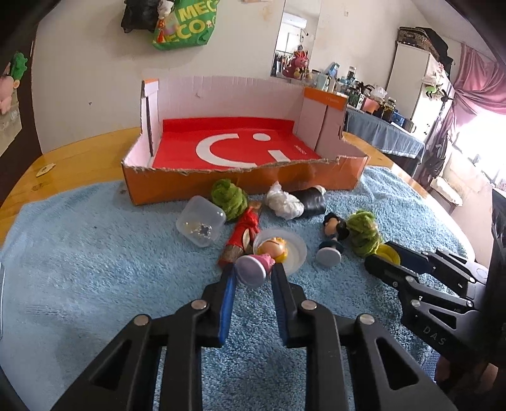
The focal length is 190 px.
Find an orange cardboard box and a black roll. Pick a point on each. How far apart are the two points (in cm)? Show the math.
Orange cardboard box: at (243, 182), depth ≈ 17.0 cm
Black roll: at (311, 200), depth ≈ 18.3 cm
Offset in the image plane ≈ 6.7 cm
Depth offset = 18.3 − 17.0 = 1.3 cm
Straight-line distance = √(offset in the image plane² + depth offset²) = √(6.7² + 1.3²) = 6.8 cm
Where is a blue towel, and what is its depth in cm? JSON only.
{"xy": [94, 268], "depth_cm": 11.2}
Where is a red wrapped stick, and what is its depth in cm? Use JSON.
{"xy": [245, 233], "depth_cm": 14.7}
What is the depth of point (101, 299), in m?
0.099
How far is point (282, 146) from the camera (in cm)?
31.1
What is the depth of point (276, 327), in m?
0.111
